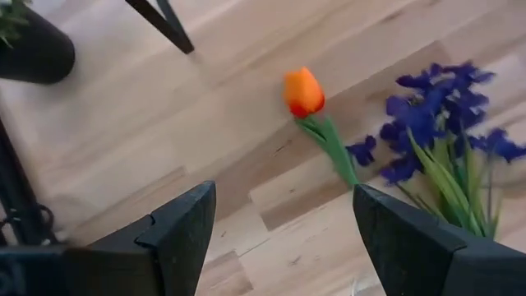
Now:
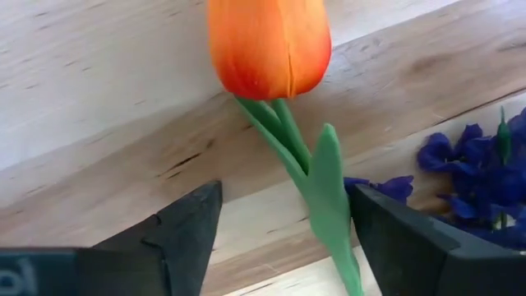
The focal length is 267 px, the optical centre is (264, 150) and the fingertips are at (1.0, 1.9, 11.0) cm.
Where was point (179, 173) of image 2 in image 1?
[277, 155]
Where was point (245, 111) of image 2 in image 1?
[300, 125]
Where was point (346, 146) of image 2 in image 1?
[344, 134]
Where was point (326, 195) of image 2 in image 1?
[335, 146]
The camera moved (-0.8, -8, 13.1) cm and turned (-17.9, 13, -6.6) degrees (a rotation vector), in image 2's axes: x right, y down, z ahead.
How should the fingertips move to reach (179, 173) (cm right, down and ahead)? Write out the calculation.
Same point in image 1: (277, 155)
Lens distortion: small
Without the rotation = (277, 155) rotated by (17.9, -13, 6.6) degrees = (219, 66)
Disparity in y = 66 - 173 = -107 px
Pixels from centre = 66 - 150 = -84 px
Depth = (focal length · move down - pixels from centre · move ahead) / disparity = (267 · (-8) - (-84) · 13.1) / (-107) = (-2136 - (-1100.4)) / (-107) = -1035.6 / (-107) = 9.7 cm
Right of the camera = (x - centre x) · depth / focal length = (179 - 264) · 9.7 / 267 = -3.1 cm
Down from the camera = (y - centre y) · depth / focal length = (173 - 150) · 9.7 / 267 = 0.8 cm
Offset = (right, down, depth) - fingertips = (-3.1, 0.8, 9.7) - (1.0, 1.9, 11.0) = (-4.1, -1.1, -1.3) cm
Would closing now pinch that exact spot? maybe
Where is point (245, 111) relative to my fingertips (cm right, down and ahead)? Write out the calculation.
Same point in image 1: (300, 125)
Lens distortion: small
Without the rotation = (300, 125) rotated by (17.9, -13, 6.6) degrees = (247, 37)
Disparity in y = 37 - 111 = -74 px
Pixels from centre = 37 - 150 = -113 px
Depth = (focal length · move down - pixels from centre · move ahead) / disparity = (267 · (-8) - (-113) · 13.1) / (-74) = (-2136 - (-1480.3)) / (-74) = -655.7 / (-74) = 8.9 cm
Right of the camera = (x - centre x) · depth / focal length = (245 - 264) · 8.9 / 267 = -0.6 cm
Down from the camera = (y - centre y) · depth / focal length = (111 - 150) · 8.9 / 267 = -1.3 cm
Offset = (right, down, depth) - fingertips = (-0.6, -1.3, 8.9) - (1.0, 1.9, 11.0) = (-1.6, -3.2, -2.1) cm
Would closing now pinch that exact spot? no
